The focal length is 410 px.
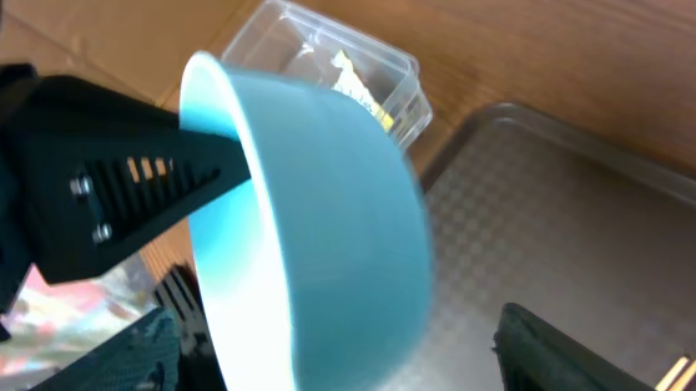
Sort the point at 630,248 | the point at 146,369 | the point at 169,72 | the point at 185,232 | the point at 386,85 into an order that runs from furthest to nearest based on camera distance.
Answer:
the point at 169,72 → the point at 185,232 → the point at 386,85 → the point at 630,248 → the point at 146,369

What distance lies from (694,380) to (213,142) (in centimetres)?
38.0

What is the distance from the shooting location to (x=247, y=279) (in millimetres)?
183

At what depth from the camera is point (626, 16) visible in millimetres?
430

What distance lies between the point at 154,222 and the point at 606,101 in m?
0.43

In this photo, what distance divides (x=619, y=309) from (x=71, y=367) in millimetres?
397

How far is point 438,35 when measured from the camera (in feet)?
1.78

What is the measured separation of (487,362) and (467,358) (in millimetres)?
19

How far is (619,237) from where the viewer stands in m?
0.36

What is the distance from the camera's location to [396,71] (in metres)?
0.48

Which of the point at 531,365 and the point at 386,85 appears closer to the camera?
the point at 531,365

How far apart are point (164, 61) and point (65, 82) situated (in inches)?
28.92

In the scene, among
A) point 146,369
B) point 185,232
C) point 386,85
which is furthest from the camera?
point 185,232

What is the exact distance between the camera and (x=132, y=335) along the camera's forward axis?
3.08 inches

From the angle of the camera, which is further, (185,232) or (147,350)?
(185,232)

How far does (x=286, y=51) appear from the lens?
67.9 centimetres

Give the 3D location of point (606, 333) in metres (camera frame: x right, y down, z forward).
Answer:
(0.218, 0.116, 0.343)

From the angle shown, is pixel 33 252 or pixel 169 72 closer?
pixel 33 252

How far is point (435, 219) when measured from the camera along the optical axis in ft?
1.49

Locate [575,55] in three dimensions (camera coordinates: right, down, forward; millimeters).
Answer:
(249, -153, 442)

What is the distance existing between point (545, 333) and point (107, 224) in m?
0.15

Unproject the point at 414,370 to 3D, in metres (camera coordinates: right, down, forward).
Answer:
(0.067, 0.176, 0.407)

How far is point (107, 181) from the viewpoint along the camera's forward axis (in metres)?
0.15
